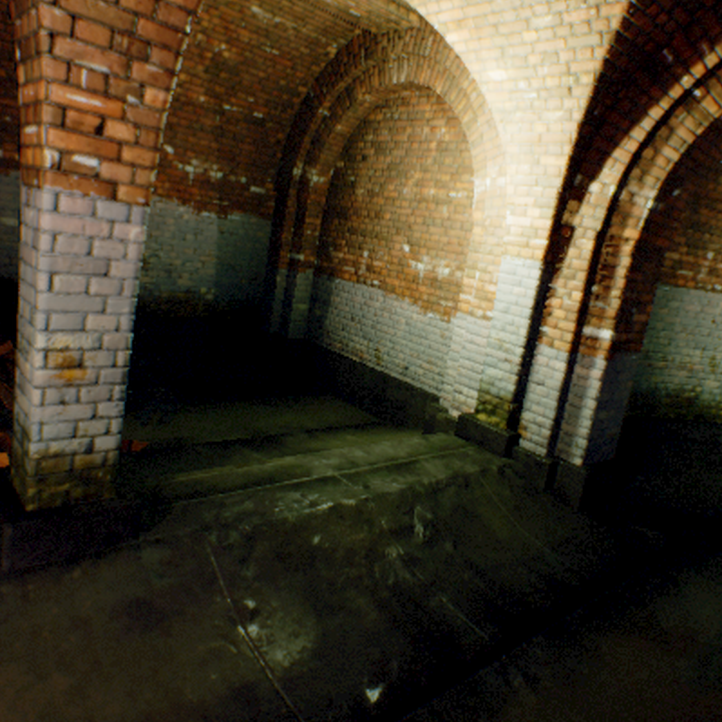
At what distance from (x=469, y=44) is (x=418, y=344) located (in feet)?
11.2

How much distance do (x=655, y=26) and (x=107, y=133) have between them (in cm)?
397

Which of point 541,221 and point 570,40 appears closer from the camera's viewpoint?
point 570,40

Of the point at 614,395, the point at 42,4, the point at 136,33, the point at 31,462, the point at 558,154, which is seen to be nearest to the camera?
the point at 42,4

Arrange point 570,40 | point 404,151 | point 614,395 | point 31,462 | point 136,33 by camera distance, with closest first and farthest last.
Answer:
point 136,33, point 31,462, point 570,40, point 614,395, point 404,151

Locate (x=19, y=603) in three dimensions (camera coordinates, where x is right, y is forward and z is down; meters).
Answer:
(-1.55, 2.80, 1.10)

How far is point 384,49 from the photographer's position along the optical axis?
273 inches

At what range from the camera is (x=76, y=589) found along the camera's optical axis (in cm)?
295

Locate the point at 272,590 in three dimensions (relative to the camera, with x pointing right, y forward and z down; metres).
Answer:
(-0.49, 3.39, 1.30)

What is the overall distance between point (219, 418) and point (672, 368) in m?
5.51

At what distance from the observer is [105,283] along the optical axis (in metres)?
2.92

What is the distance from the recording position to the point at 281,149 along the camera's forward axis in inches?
338

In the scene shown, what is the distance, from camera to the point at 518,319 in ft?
17.8

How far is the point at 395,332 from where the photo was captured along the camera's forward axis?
7.54 metres

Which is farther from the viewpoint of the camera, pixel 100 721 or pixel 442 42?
pixel 442 42

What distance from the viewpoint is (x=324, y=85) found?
7838mm

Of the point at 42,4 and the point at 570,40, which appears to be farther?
the point at 570,40

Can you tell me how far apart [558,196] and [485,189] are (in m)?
1.13

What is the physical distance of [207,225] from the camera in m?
8.37

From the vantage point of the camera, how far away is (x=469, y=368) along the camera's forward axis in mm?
6049

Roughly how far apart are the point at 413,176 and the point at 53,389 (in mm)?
5430

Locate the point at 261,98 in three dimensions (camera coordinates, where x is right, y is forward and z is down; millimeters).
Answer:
(-1338, 7919, -3613)

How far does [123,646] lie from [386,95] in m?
6.84
